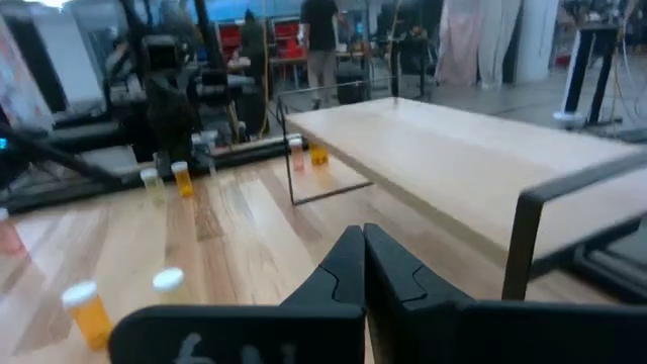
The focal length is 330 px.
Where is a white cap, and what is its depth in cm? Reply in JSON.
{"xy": [169, 278], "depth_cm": 29.6}
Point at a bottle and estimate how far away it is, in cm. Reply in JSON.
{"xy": [82, 299], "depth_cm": 28.6}
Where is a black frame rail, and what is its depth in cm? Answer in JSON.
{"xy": [522, 268], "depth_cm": 14.9}
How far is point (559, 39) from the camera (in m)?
4.31
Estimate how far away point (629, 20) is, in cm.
281.6
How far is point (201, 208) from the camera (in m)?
0.56
